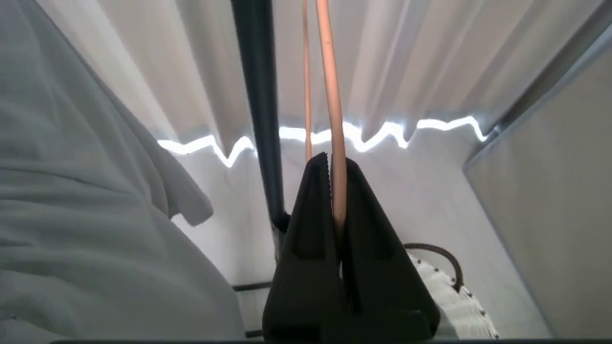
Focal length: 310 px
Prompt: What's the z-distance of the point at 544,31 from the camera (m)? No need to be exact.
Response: Roughly 1.10 m.

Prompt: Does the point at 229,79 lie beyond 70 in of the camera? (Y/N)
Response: N.

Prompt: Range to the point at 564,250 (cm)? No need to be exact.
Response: Roughly 98 cm.

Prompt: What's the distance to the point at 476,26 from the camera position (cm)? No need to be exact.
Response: Roughly 102 cm.

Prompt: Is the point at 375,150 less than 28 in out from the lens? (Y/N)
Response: N.

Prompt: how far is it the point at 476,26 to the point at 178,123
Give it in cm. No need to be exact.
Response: Roughly 111 cm.

